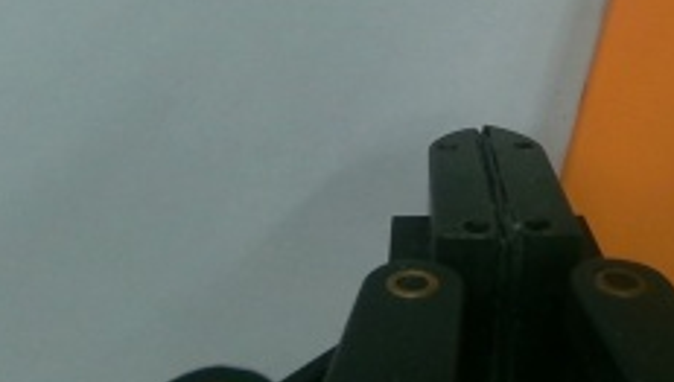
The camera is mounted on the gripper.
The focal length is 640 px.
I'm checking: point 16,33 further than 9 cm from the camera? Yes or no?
Yes
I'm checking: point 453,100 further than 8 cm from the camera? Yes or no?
Yes
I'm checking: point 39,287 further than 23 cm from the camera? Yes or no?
No
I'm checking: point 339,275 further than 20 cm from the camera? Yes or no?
No
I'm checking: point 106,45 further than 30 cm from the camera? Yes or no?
No
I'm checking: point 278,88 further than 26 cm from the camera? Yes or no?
No
